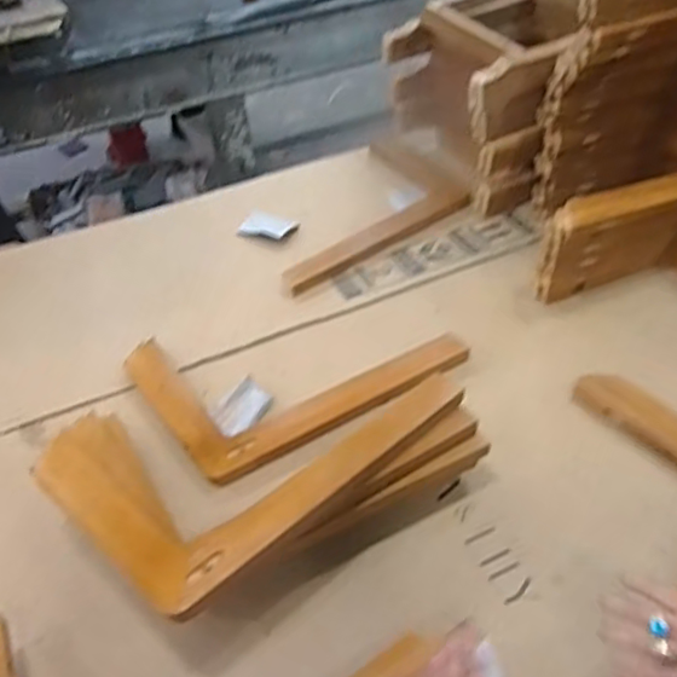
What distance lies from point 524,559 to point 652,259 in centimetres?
64.2

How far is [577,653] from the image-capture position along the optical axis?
78.7 centimetres

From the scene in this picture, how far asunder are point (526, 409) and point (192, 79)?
1.57m

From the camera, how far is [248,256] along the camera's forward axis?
1.34m

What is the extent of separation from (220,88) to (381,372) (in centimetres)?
145.3

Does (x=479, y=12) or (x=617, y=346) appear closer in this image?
(x=617, y=346)

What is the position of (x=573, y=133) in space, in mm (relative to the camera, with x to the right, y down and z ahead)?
(418, -364, 1233)

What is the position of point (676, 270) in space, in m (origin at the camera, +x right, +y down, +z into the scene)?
(0.589, -0.119, 1.209)

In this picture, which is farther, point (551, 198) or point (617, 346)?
point (551, 198)

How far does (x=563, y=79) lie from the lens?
115.9 cm

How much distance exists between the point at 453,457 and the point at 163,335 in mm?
573

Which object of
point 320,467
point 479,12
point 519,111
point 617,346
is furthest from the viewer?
point 479,12

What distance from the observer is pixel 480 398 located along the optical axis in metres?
1.05

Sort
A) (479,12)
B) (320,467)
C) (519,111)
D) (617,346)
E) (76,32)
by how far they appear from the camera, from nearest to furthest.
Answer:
(320,467)
(617,346)
(519,111)
(479,12)
(76,32)

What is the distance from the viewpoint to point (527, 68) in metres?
1.20

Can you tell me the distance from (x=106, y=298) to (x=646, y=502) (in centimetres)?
96.2

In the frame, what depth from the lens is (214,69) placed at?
6.908ft

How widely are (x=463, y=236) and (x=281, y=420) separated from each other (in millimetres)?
549

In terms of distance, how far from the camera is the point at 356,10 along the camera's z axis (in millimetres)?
2115

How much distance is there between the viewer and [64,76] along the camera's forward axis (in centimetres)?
191.9

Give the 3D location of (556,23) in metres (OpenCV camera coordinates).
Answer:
(0.476, -0.687, 1.514)

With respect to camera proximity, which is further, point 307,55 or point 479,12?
point 307,55

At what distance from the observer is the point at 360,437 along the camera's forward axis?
0.86 metres
